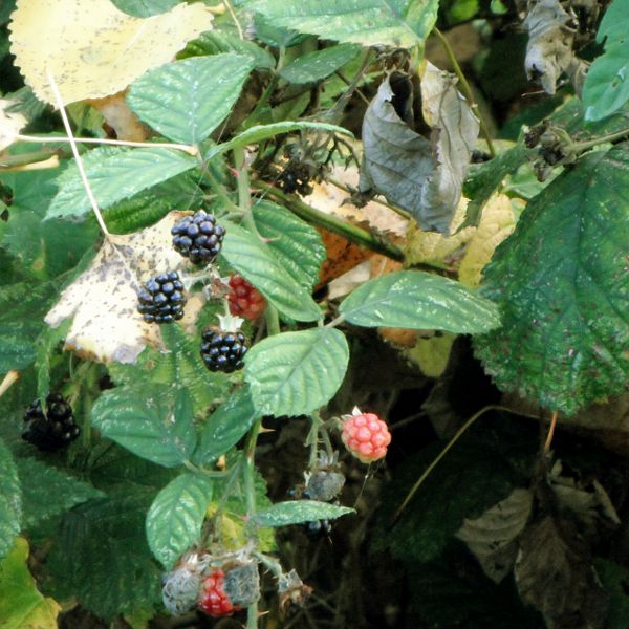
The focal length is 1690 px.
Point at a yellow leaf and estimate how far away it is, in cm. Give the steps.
Location: (117, 296)
Edge pixels: (78, 350), (182, 212)
Apparent size = √((182 - 78)² + (350 - 212)²) = 173 px
True size ≈ 5.3 cm
Depth = focal length · true size / apparent size = 1690 · 5.3 / 173 = 51.8 cm
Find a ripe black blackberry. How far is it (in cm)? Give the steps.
Location: (50, 424)
Edge pixels: (37, 447), (63, 396)
Apparent size = √((63 - 37)² + (447 - 396)²) = 57 px
True size ≈ 2.0 cm
Depth = focal length · true size / apparent size = 1690 · 2.0 / 57 = 59.3 cm
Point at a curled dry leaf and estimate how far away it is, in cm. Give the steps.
Location: (415, 153)
Edge pixels: (421, 229), (426, 65)
Apparent size = √((426 - 421)² + (229 - 65)²) = 164 px
True size ≈ 5.7 cm
Depth = focal length · true size / apparent size = 1690 · 5.7 / 164 = 58.7 cm
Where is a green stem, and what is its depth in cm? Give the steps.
Location: (465, 88)
Edge pixels: (435, 26), (495, 154)
Apparent size = √((495 - 435)² + (154 - 26)²) = 141 px
True size ≈ 5.6 cm
Depth = focal length · true size / apparent size = 1690 · 5.6 / 141 = 67.1 cm
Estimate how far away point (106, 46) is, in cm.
59.7
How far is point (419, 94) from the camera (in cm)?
58.0
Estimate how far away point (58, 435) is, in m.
0.603
